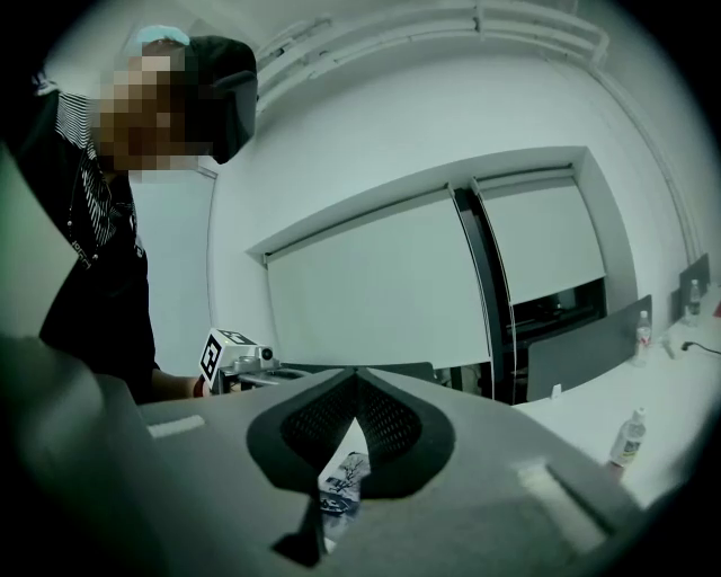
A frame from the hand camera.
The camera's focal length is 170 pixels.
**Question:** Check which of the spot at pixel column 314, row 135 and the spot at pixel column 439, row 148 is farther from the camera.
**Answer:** spot at pixel column 314, row 135

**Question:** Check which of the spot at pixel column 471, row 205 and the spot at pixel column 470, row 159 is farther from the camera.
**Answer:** spot at pixel column 471, row 205

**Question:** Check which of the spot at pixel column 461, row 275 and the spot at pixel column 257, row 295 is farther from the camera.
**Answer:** spot at pixel column 257, row 295

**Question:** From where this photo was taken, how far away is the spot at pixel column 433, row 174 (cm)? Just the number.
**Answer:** 63.5

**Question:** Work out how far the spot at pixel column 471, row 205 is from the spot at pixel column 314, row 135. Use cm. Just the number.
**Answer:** 103.5

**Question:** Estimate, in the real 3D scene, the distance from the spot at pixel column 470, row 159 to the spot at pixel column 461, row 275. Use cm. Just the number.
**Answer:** 50.6

